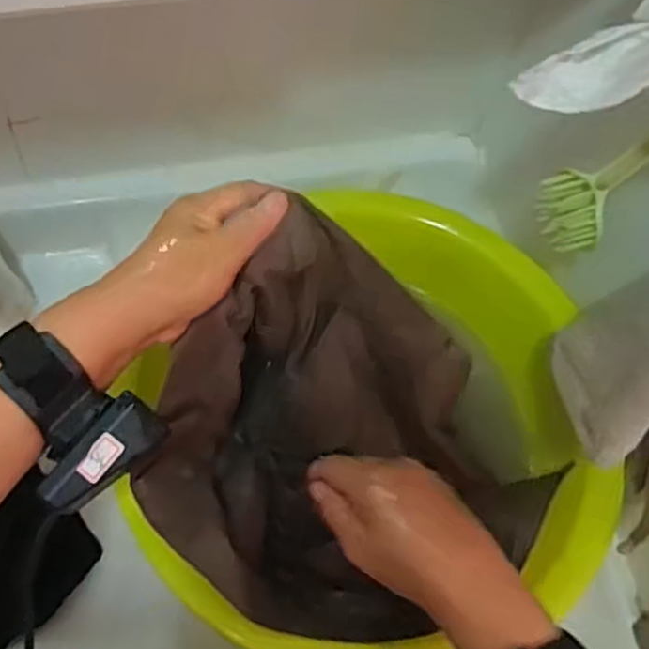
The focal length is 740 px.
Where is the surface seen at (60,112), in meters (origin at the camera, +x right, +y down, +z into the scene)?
(-0.238, -0.190, 0.631)

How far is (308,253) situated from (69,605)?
17.62 inches

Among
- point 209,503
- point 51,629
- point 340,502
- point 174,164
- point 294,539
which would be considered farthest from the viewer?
point 174,164

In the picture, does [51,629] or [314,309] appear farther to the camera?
[51,629]

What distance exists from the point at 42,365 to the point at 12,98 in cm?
35.1

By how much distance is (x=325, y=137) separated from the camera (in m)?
0.737

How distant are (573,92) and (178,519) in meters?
0.338

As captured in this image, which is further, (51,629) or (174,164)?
(174,164)

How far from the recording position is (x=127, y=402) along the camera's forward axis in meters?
0.375

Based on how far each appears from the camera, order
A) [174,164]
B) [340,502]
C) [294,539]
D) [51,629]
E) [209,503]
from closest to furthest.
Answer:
[340,502] → [209,503] → [294,539] → [51,629] → [174,164]

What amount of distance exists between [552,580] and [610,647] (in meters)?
0.121

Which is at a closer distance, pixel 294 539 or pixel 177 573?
pixel 177 573

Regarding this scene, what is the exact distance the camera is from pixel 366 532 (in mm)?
416

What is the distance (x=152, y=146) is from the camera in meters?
0.700

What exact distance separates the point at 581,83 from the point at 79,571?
56.9cm

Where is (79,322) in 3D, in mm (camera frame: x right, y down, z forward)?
(-125, -1, 361)

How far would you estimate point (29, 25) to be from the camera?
0.570 metres

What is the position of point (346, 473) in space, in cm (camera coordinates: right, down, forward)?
(0.8, 8.5, 44.0)

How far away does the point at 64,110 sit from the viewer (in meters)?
0.633

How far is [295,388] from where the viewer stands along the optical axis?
0.492 metres

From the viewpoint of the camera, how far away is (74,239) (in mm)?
698

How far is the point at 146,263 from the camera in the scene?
14.91 inches

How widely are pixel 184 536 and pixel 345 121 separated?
43.5 cm
